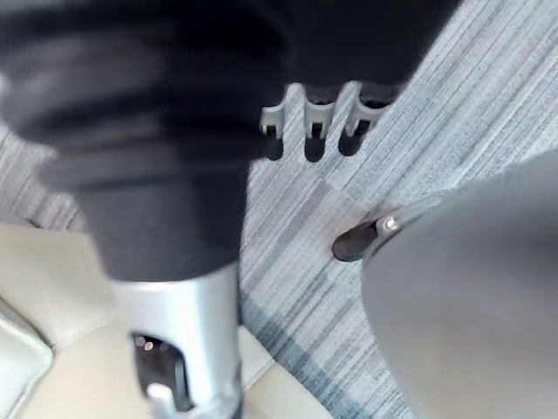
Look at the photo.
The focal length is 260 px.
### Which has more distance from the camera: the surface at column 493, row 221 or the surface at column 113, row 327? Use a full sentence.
Depth comparison of the surface at column 113, row 327 and the surface at column 493, row 221: the farther is the surface at column 113, row 327.

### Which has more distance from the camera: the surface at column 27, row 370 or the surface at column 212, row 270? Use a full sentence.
Depth comparison of the surface at column 212, row 270 and the surface at column 27, row 370: the farther is the surface at column 27, row 370.

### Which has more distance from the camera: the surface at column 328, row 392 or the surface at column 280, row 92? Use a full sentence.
Depth comparison of the surface at column 280, row 92 and the surface at column 328, row 392: the farther is the surface at column 328, row 392.

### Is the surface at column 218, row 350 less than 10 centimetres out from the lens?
yes

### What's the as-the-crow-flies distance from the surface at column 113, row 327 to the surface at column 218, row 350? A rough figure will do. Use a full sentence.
The surface at column 218, row 350 lies at a distance from the surface at column 113, row 327 of about 35 centimetres.

